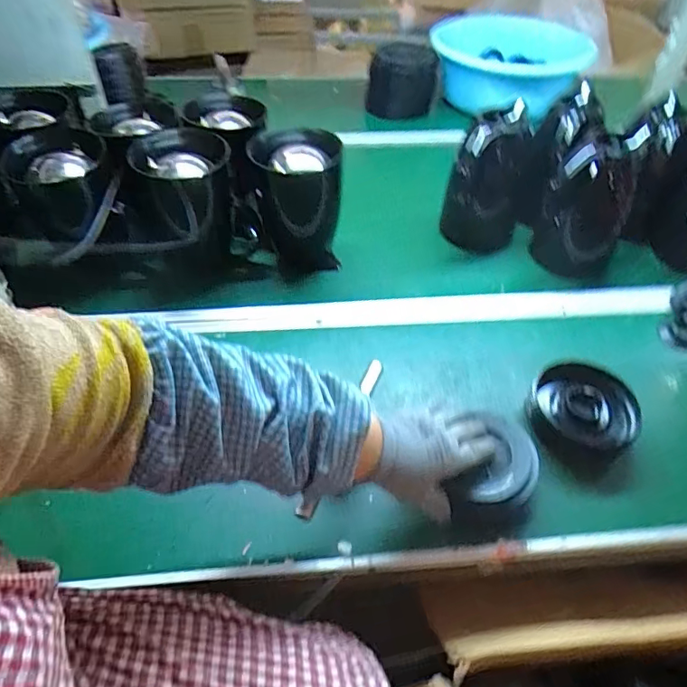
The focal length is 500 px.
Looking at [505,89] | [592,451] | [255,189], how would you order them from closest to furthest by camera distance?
[592,451], [255,189], [505,89]

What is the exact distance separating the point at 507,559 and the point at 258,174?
56.1cm

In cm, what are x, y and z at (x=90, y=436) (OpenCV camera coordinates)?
(-15.1, 5.6, 30.2)

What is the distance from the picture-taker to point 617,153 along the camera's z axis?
718 mm

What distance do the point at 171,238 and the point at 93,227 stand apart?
0.364ft

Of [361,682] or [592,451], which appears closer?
[361,682]

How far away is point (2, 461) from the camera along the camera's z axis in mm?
243

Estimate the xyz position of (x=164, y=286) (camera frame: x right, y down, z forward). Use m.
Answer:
(-0.294, -0.094, 0.828)

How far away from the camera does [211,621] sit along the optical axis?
15.68 inches

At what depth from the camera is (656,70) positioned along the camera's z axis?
111.8 centimetres

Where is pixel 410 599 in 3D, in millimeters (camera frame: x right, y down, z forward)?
(86, 328, 641)

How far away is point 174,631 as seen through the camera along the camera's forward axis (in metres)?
0.378

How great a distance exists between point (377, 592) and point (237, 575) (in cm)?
22.8

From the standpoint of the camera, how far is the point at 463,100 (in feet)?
4.173

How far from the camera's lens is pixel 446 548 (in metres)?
0.514

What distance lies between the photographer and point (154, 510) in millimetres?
548

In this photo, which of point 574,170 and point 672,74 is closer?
point 574,170

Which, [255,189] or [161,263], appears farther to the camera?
[161,263]

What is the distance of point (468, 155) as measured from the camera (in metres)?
0.742

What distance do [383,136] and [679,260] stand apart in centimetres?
61.6

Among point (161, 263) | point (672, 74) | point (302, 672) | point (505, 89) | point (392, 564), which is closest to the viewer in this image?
point (302, 672)

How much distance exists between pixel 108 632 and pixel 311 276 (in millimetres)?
543
